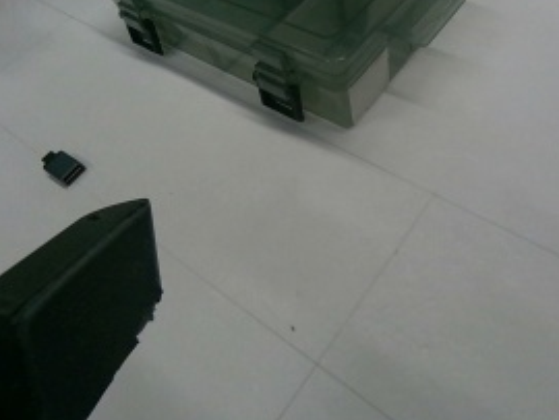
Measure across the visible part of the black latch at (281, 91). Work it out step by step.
True span ≈ 2.9 cm
Endpoints: (252, 77), (300, 101)
Span in the image = √((300 − 252)² + (101 − 77)²) = 54 px
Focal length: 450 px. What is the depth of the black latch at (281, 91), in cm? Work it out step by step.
Depth = focal length × true span ÷ span in the image = 450 × 2.9 ÷ 54 = 24.2 cm
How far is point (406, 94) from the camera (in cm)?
24.9
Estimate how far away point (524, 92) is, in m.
0.239
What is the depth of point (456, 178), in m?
0.217
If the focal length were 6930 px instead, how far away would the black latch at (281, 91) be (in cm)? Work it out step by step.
Depth = focal length × true span ÷ span in the image = 6930 × 2.9 ÷ 54 = 372.2 cm
